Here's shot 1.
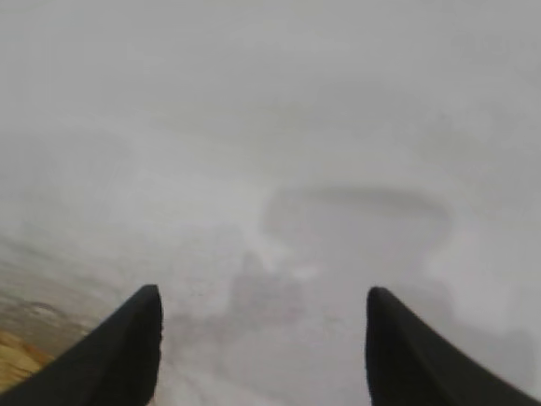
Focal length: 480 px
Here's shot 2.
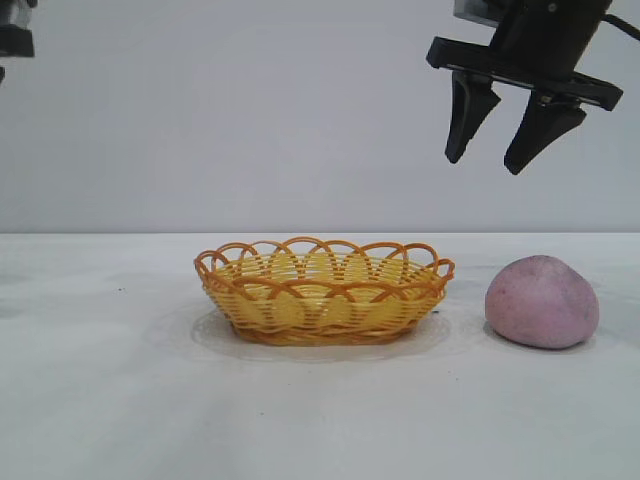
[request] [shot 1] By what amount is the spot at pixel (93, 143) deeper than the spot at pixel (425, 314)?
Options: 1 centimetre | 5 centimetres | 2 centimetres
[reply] 5 centimetres
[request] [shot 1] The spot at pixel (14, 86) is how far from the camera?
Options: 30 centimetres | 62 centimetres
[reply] 30 centimetres
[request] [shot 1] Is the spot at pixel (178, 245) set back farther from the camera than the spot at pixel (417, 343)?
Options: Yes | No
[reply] Yes
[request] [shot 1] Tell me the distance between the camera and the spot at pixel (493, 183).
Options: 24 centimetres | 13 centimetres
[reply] 24 centimetres
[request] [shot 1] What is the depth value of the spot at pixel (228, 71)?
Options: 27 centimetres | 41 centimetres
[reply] 27 centimetres
